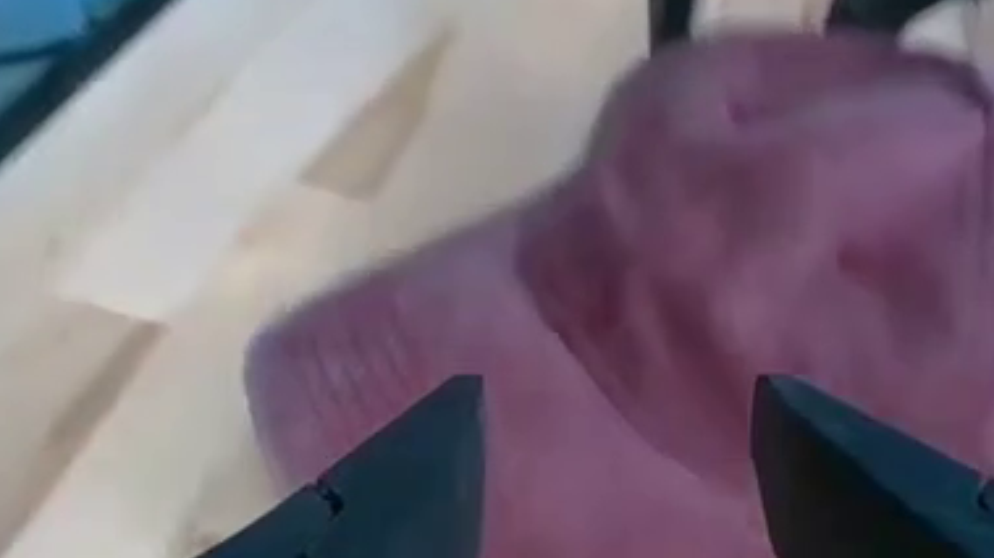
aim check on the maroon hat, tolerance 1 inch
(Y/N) N.
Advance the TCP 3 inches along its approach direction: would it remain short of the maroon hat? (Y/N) Y.
